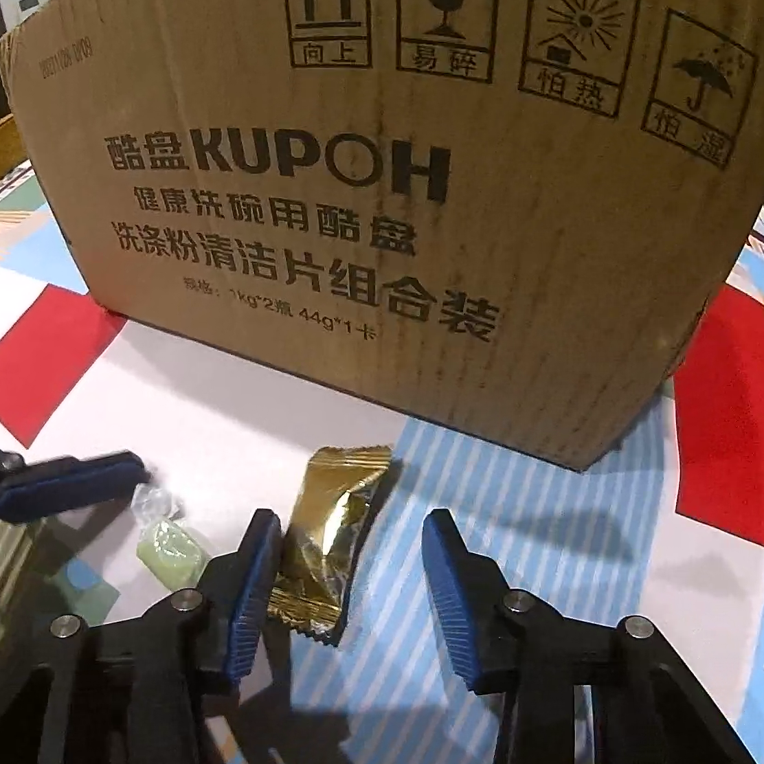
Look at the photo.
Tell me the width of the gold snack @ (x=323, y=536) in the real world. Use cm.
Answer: The gold snack @ (x=323, y=536): about 2.2 centimetres.
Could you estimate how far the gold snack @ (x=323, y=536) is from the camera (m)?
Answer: It's about 0.115 metres away.
